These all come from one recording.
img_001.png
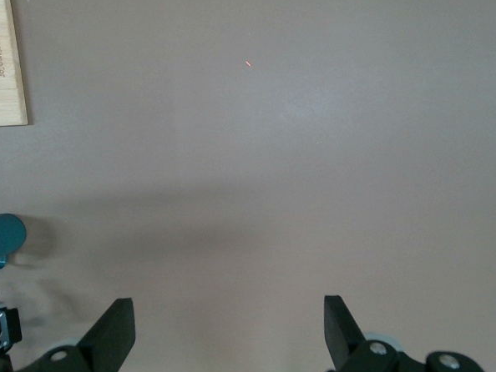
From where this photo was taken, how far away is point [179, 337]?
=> It's 662 mm away.
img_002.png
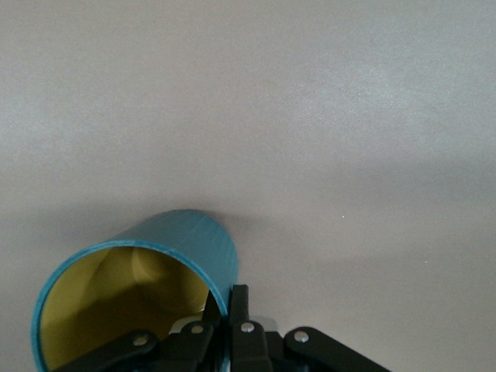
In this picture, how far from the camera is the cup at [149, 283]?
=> I'd estimate 216 mm.
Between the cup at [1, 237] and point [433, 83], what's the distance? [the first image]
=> It's about 825 mm.
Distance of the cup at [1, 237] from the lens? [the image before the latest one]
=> 572 mm, roughly.
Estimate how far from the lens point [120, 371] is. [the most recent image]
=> It's about 99 mm away.
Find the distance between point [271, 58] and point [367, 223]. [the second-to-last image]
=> They're about 360 mm apart.
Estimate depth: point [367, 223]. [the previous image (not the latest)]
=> 622 mm or so.
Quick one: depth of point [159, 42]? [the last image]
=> Estimated at 209 mm.
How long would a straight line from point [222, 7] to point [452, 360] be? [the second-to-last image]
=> Somewhere around 608 mm.
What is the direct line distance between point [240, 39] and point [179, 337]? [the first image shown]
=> My estimate is 595 mm.
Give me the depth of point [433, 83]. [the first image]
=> Roughly 581 mm.
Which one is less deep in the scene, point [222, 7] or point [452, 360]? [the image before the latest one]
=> The nearer one is point [452, 360].
